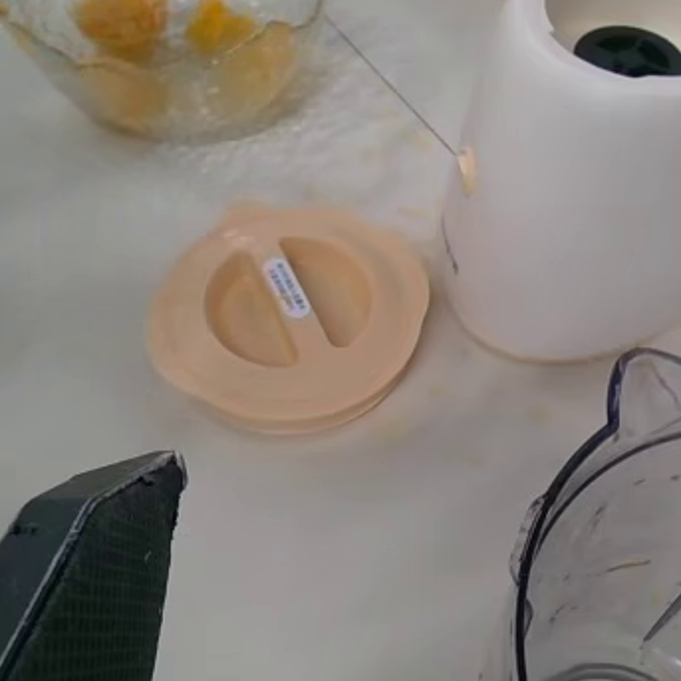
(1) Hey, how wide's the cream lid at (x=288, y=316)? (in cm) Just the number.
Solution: 12.0
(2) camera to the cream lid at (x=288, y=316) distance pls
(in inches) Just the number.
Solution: 14.1
